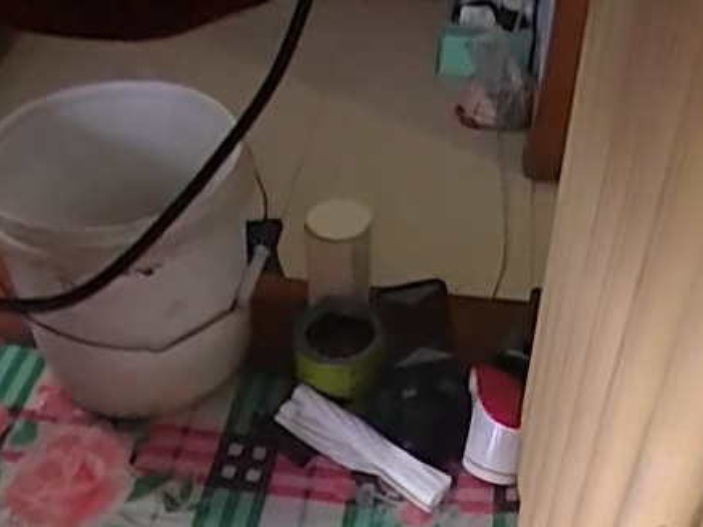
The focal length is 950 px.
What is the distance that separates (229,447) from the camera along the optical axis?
93.5 centimetres

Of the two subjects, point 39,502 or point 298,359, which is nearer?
point 39,502

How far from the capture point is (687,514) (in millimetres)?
235

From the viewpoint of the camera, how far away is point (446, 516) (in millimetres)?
870

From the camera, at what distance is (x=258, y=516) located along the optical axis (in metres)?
0.886

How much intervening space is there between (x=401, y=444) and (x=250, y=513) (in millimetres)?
156

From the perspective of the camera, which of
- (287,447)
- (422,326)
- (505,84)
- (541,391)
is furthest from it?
(505,84)

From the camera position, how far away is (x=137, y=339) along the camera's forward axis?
0.858 metres

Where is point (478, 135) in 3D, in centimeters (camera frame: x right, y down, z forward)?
(28.3, -28.5, 210.7)

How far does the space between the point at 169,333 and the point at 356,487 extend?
0.751ft

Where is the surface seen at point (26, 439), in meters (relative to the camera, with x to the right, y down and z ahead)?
(-0.322, 0.174, 0.939)

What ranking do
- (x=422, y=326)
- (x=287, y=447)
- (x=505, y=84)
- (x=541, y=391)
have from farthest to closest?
(x=505, y=84) → (x=287, y=447) → (x=422, y=326) → (x=541, y=391)

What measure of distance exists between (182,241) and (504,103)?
1.373 metres

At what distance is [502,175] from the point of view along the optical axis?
2.023 m

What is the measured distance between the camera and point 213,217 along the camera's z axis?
88.1cm

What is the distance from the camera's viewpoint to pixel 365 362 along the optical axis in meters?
0.944

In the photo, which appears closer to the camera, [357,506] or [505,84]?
[357,506]

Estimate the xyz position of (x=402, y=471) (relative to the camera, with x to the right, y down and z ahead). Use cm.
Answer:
(4.9, 19.7, 89.2)

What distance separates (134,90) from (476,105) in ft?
4.300

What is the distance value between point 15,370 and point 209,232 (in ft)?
0.943

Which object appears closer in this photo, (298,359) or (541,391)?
(541,391)

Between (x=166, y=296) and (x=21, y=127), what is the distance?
295 mm

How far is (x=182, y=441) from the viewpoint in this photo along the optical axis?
3.084 feet
